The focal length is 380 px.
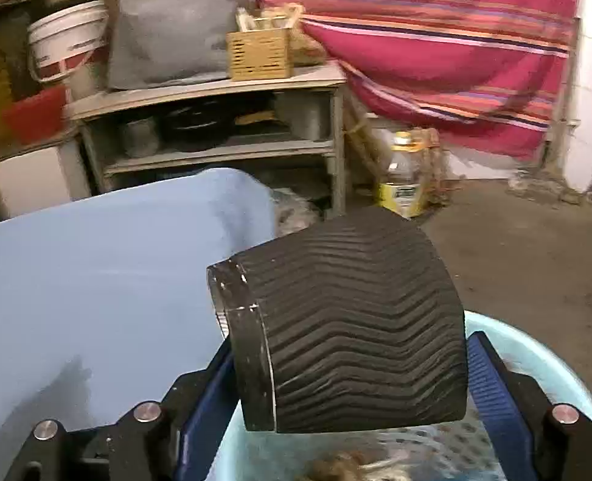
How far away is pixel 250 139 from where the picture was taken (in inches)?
41.76

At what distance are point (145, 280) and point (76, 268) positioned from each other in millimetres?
112

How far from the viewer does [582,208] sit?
1278 millimetres

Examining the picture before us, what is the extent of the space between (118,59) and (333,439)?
1.201m

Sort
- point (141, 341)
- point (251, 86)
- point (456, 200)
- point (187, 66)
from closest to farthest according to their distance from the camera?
point (141, 341)
point (251, 86)
point (187, 66)
point (456, 200)

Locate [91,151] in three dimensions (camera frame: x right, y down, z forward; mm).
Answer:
(-614, -259, 976)

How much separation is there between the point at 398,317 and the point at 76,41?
1.312m

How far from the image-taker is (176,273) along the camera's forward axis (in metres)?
0.374

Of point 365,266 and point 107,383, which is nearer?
point 365,266

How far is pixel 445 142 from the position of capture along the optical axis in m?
1.367

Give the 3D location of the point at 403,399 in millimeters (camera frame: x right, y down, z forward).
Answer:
(28, 43, 92)

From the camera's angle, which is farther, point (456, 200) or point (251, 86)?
point (456, 200)

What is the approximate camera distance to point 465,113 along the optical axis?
1270 mm

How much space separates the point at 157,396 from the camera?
0.840ft

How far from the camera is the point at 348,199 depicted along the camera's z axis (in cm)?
136.9

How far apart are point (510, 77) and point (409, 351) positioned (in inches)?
58.72

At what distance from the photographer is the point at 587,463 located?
0.147 ft

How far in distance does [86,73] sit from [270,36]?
66.8cm

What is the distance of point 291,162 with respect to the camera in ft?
4.051

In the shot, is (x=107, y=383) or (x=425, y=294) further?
(x=107, y=383)

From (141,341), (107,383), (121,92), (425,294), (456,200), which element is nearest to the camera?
(425,294)

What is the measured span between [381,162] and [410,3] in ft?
1.905

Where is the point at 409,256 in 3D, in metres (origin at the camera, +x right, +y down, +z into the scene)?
(0.036, 0.005, 0.115)
